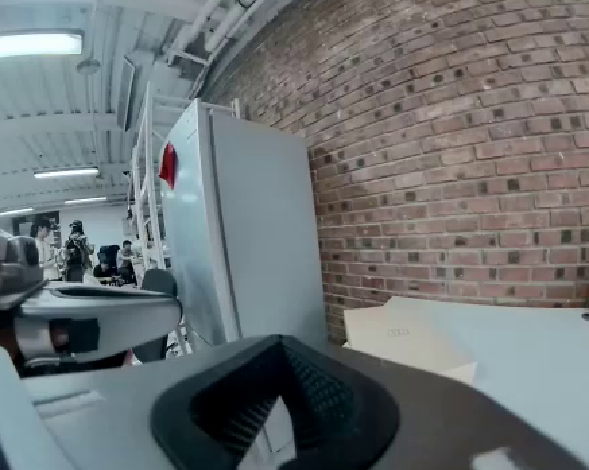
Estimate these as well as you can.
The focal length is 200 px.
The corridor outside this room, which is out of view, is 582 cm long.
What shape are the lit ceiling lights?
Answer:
Long, narrow rectangles
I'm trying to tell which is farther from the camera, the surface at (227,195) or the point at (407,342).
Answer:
The surface at (227,195)
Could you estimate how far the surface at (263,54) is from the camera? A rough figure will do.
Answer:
110 centimetres
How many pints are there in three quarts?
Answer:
Six pints
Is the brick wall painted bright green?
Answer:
No, the brick wall is a reddish-brown colour.
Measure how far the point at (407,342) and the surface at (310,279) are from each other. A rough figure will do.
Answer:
54 centimetres
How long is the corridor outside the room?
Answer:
The corridor is 582 cm long.
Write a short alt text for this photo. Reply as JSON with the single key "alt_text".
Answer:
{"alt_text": "Wrist-camera view of a tall pale cabinet beside a brick wall, with a white table on the right and people in the background"}
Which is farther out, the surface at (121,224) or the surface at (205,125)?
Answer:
The surface at (121,224)
